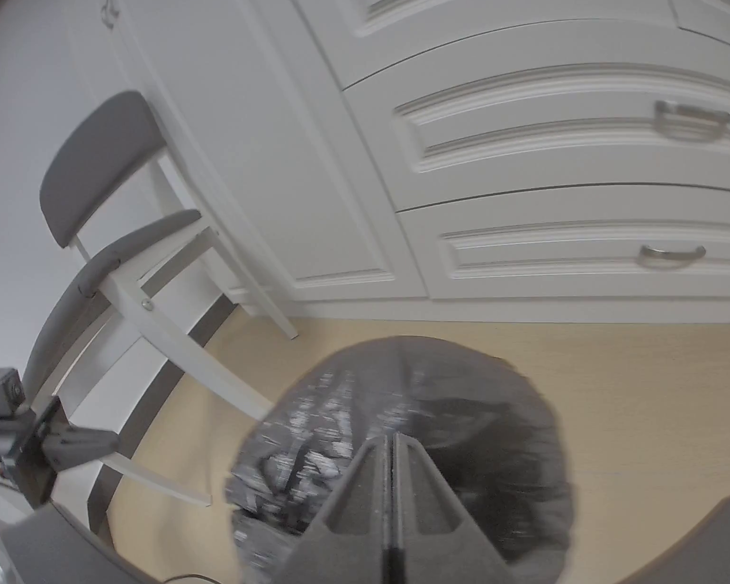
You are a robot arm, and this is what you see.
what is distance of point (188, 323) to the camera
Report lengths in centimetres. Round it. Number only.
95
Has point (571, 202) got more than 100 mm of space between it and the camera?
yes
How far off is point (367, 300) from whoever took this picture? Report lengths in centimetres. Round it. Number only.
55
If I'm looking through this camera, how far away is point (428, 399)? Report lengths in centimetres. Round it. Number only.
14
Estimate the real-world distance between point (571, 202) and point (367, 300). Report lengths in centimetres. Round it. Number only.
42
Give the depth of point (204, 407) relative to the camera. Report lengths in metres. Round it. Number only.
0.65
